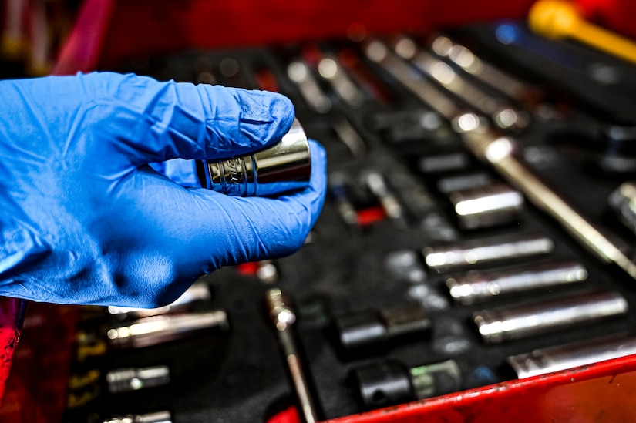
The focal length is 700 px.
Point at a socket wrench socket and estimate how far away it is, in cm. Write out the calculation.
Location: (262, 169)
Opposite edges: (201, 184), (311, 156)
Apparent size = √((311 - 201)² + (184 - 156)²) = 114 px
Physical size ≈ 4.1 cm
Distance from the camera = focal length × physical size / apparent size = 700 × 4.1 / 114 = 25.2 cm
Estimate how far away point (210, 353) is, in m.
0.307
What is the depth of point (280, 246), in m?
0.260
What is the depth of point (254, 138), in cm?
24.3
